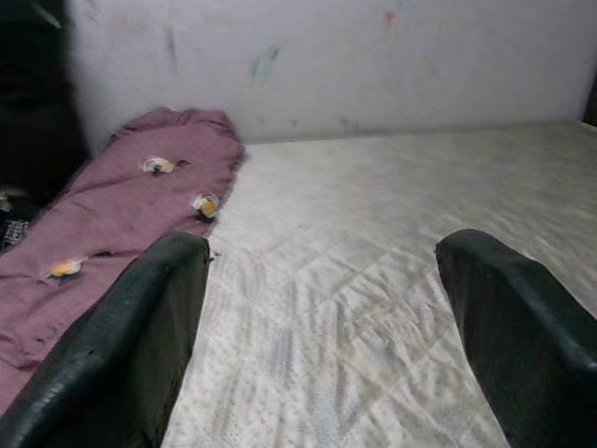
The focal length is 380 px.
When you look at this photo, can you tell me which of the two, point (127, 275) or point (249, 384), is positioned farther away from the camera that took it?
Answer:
Point (249, 384).
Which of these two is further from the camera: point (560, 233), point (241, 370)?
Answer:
Point (560, 233).
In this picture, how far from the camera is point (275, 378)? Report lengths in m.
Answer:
0.533 meters.
